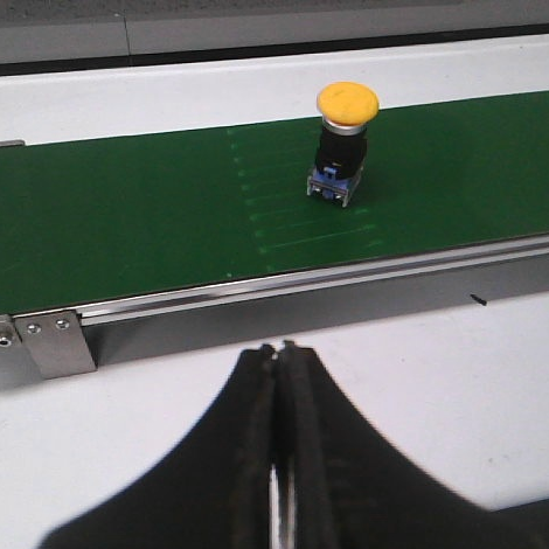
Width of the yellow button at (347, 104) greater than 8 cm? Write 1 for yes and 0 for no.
0
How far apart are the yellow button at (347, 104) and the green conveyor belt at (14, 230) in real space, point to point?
approximately 22.1 cm
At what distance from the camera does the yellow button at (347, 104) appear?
approximately 33.3 cm
